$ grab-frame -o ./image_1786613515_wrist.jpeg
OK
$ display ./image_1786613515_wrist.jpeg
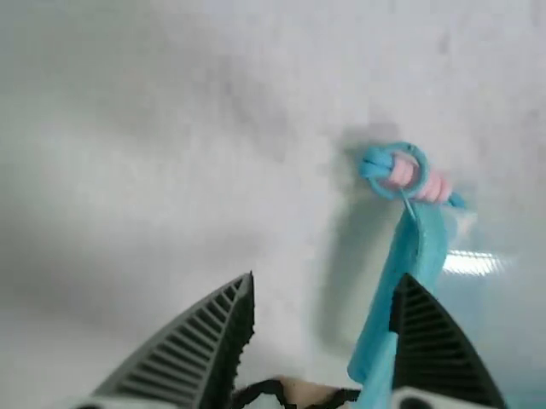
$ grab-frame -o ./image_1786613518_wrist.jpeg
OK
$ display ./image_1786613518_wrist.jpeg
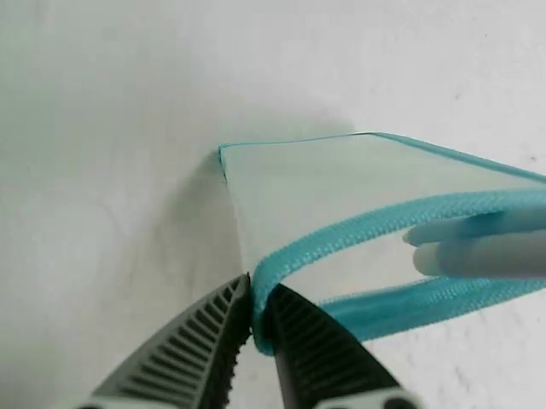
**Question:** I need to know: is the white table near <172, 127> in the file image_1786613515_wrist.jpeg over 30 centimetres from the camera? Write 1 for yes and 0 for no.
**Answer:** 0

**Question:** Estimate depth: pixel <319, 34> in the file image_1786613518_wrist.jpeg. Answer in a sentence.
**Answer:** Measured from the camera, pixel <319, 34> in the file image_1786613518_wrist.jpeg is 34.1 centimetres away.

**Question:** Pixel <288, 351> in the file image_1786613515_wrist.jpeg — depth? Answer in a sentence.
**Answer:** The camera depth at pixel <288, 351> in the file image_1786613515_wrist.jpeg is 22.6 centimetres.

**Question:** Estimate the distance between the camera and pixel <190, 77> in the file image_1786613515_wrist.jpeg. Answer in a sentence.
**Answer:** Measured from the camera, pixel <190, 77> in the file image_1786613515_wrist.jpeg is 14.5 centimetres away.

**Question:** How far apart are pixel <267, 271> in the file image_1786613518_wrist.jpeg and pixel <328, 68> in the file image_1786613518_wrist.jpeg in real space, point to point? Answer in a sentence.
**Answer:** The distance of pixel <267, 271> in the file image_1786613518_wrist.jpeg from pixel <328, 68> in the file image_1786613518_wrist.jpeg is about 26.5 centimetres.

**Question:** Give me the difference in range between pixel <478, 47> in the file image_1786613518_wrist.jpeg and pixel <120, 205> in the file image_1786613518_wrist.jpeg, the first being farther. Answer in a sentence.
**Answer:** Seen from the camera, pixel <478, 47> in the file image_1786613518_wrist.jpeg lies further off than pixel <120, 205> in the file image_1786613518_wrist.jpeg by about 6.0 centimetres.

